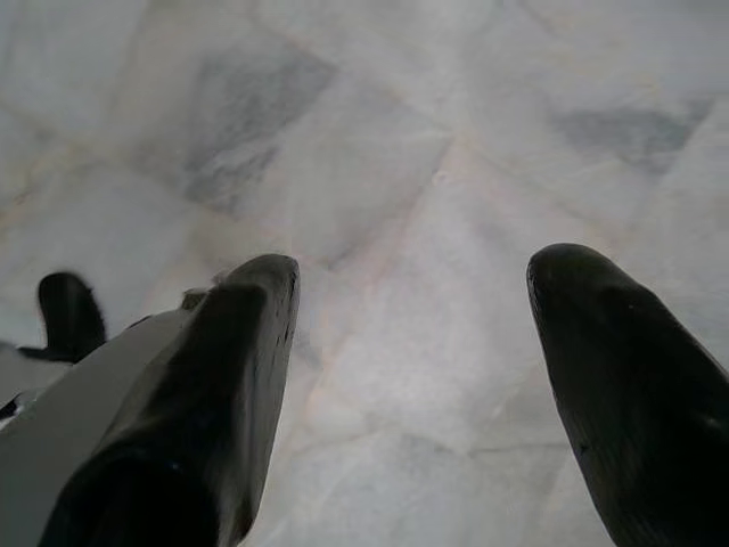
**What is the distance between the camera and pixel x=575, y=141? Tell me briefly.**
Looking through the camera, pixel x=575, y=141 is about 63.7 cm away.

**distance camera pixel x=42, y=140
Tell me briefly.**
The range from the camera to pixel x=42, y=140 is 60.1 cm.

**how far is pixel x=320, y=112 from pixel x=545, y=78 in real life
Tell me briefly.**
The distance of pixel x=545, y=78 from pixel x=320, y=112 is about 30.9 cm.

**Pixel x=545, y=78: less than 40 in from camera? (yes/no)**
yes

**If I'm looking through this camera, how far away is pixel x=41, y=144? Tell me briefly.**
From the lens, pixel x=41, y=144 is about 60.2 cm away.

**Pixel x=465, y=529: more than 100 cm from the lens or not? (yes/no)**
no

